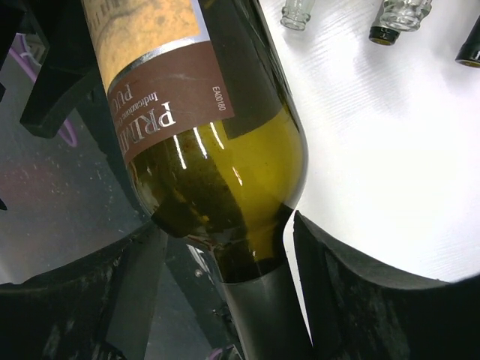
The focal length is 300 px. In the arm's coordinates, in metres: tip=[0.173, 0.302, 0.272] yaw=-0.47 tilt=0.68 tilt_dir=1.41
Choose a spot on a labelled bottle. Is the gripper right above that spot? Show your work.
Labelled bottle: pixel (382, 35)
Where the gripper would land: (230, 220)
Error right in the image ≈ 0.101 m
Error up in the image ≈ 0.126 m
Image right, in the arm's axes = (cos(yaw), sin(yaw)) = (cos(-0.47), sin(-0.47)) = (0.892, -0.453)
Image up, in the arm's axes = (-sin(yaw), cos(yaw)) = (0.453, 0.892)
Move = error right × image right + error up × image up = 0.101 × (0.892, -0.453) + 0.126 × (0.453, 0.892) = (0.147, 0.067) m
Goal = tip + move = (0.173, 0.302) + (0.147, 0.067) = (0.320, 0.369) m
Length of the move = √(0.147² + 0.067²) = 0.162 m
Lined up (within 0.02 m)? 0.162 ≥ 0.02, so no
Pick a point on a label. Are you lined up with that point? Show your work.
Label: pixel (162, 78)
Where the gripper would land: (230, 220)
Error right in the image ≈ -0.009 m
Error up in the image ≈ 0.064 m
Image right, in the arm's axes = (cos(yaw), sin(yaw)) = (cos(-0.47), sin(-0.47)) = (0.892, -0.453)
Image up, in the arm's axes = (-sin(yaw), cos(yaw)) = (0.453, 0.892)
Move = error right × image right + error up × image up = -0.009 × (0.892, -0.453) + 0.064 × (0.453, 0.892) = (0.021, 0.061) m
Goal = tip + move = (0.173, 0.302) + (0.021, 0.061) = (0.194, 0.363) m
Length of the move = √(0.021² + 0.061²) = 0.065 m
Lined up (within 0.02 m)? 0.065 ≥ 0.02, so no
